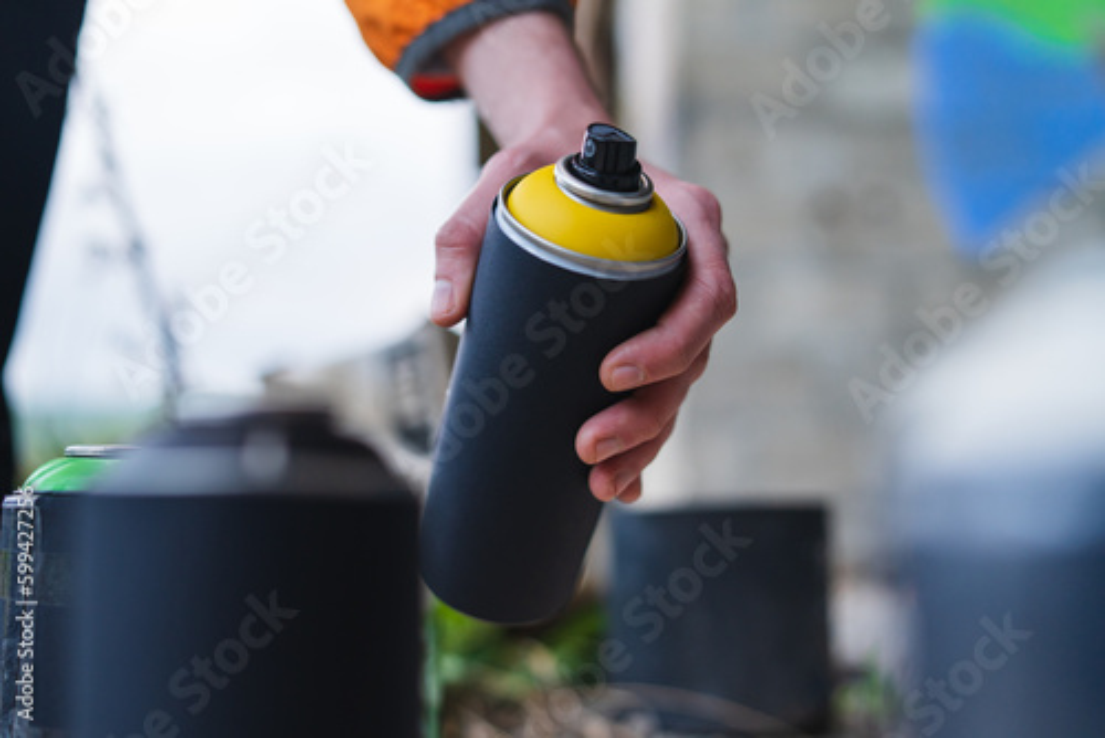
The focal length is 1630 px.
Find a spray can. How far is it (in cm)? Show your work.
Position in the image: (540, 376)
Edge pixels: (474, 615), (611, 129)
Span in pixels = sqrt((611 - 474)**2 + (615 - 129)**2) = 505 px
Actual span ~ 18.3 cm
Depth = focal length * actual span / span in pixels = 1630 * 18.3 / 505 = 59.1 cm
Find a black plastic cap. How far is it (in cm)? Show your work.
Position in the image: (608, 160)
Edge pixels: (584, 138), (637, 188)
Span in pixels = sqrt((637 - 584)**2 + (188 - 138)**2) = 73 px
Actual span ~ 2.6 cm
Depth = focal length * actual span / span in pixels = 1630 * 2.6 / 73 = 58.1 cm
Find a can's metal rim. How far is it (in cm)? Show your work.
Position in the image: (584, 259)
Edge pixels: (496, 222), (672, 270)
Span in pixels = sqrt((672 - 496)**2 + (270 - 222)**2) = 182 px
Actual span ~ 6.4 cm
Depth = focal length * actual span / span in pixels = 1630 * 6.4 / 182 = 57.3 cm
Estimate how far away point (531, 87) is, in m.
0.723
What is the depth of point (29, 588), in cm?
56.8
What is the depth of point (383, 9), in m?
0.765
